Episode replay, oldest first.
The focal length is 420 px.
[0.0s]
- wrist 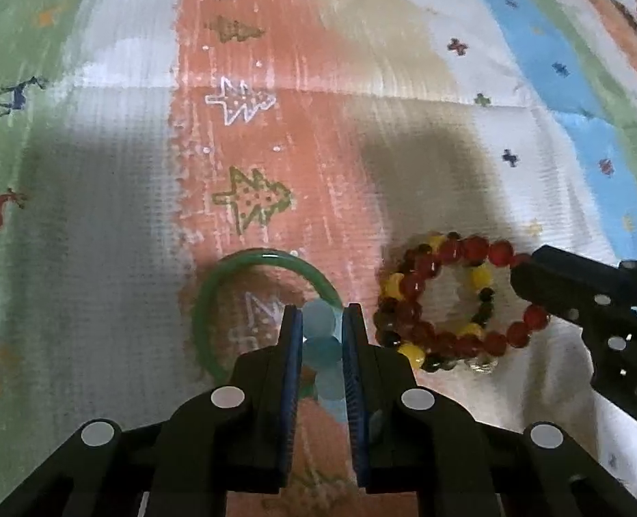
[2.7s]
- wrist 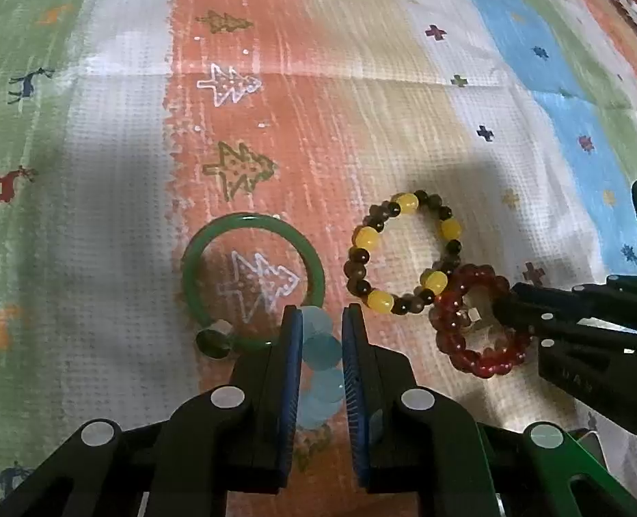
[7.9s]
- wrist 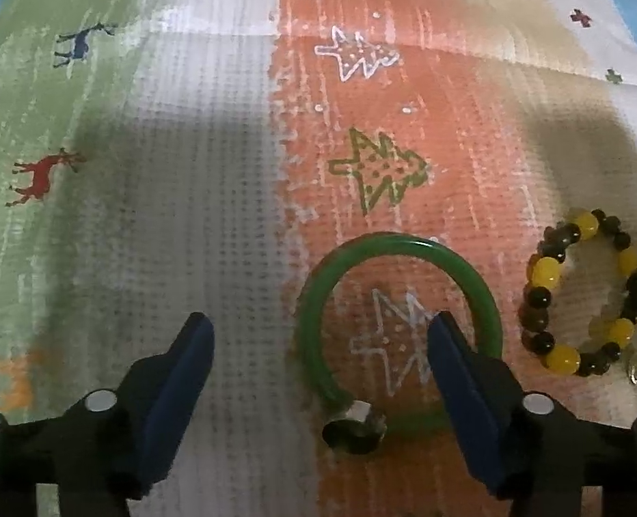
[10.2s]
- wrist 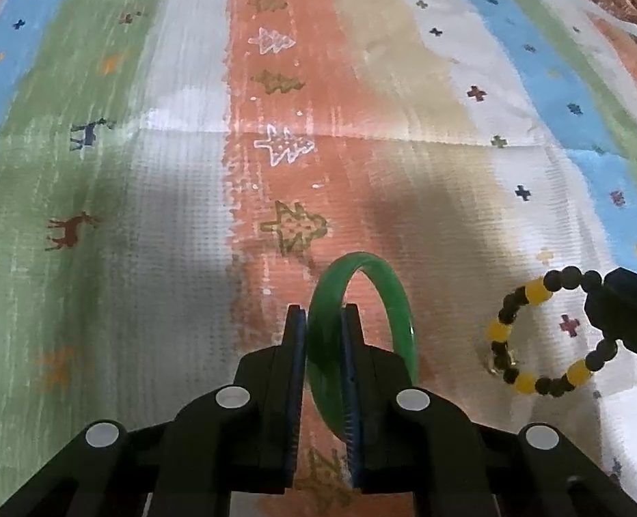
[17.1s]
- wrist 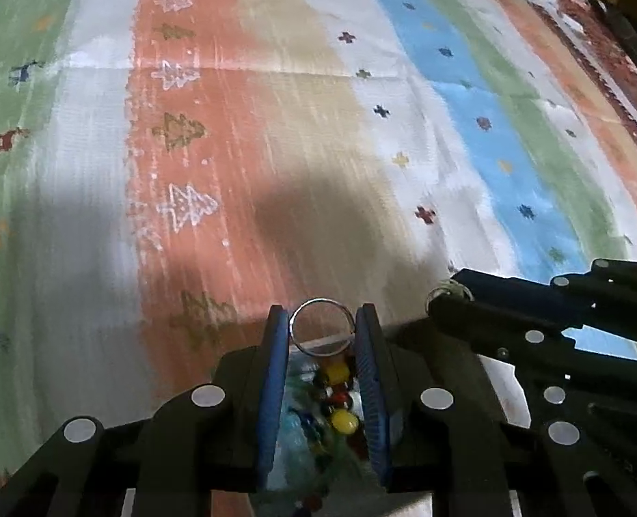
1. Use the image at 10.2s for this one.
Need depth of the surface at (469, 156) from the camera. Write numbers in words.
Thirty-two centimetres.
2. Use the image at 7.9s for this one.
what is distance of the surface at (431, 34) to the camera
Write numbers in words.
Twenty centimetres.
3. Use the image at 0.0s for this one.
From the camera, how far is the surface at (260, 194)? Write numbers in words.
Twenty-two centimetres.
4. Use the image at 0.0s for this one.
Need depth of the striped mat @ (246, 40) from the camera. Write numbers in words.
Twenty-six centimetres.
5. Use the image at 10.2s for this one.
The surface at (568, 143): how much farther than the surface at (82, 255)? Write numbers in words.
Fourteen centimetres.
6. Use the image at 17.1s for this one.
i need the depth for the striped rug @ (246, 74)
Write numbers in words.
Thirty-six centimetres.
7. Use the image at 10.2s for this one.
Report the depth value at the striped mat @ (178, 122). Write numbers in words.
Twenty-eight centimetres.
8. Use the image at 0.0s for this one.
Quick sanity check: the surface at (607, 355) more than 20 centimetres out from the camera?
No.
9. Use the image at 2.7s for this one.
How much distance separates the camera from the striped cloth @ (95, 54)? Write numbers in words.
Twenty-four centimetres.
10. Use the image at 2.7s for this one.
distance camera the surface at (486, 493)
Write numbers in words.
Six centimetres.
